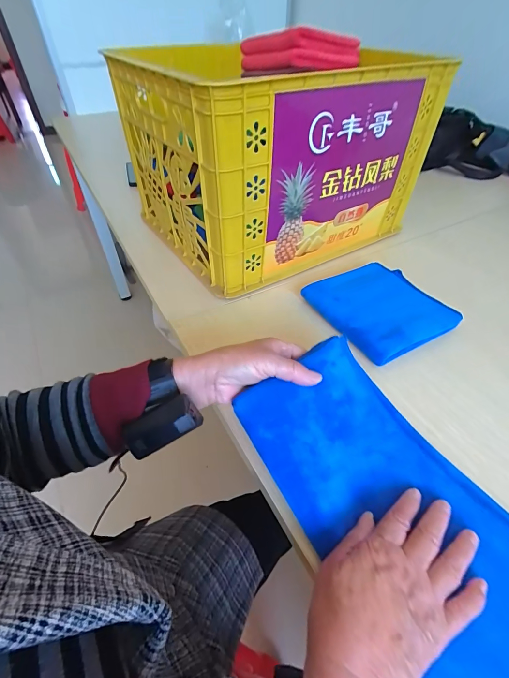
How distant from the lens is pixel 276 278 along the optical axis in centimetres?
59.5

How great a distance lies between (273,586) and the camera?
66.4cm

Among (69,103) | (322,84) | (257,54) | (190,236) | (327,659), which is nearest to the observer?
(327,659)

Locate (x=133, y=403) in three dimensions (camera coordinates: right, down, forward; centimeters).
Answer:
(-11.3, 6.0, 30.9)

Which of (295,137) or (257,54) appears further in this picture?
(257,54)

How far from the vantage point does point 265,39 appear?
0.770 m

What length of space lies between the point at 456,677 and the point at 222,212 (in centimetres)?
50.1

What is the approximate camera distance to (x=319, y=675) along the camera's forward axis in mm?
202

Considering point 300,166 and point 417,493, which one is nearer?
point 417,493

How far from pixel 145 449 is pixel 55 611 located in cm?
15.5

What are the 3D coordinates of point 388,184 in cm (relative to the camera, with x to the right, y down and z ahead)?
(25.3, -29.2, 62.4)

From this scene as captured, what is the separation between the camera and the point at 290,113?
1.381ft

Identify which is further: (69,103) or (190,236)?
(69,103)

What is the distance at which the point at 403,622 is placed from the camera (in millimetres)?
222

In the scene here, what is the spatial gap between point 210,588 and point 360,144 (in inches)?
26.53

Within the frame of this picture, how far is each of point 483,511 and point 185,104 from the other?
0.568 m

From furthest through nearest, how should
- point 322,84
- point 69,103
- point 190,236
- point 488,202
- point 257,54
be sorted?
1. point 69,103
2. point 488,202
3. point 257,54
4. point 190,236
5. point 322,84

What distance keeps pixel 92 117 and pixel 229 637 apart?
8.426 feet

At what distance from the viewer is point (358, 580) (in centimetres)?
23.5

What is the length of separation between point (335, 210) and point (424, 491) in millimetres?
448

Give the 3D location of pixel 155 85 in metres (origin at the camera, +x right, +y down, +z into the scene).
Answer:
(-0.136, -0.348, 0.454)

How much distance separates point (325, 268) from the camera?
64.9cm

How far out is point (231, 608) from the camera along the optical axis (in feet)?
1.433
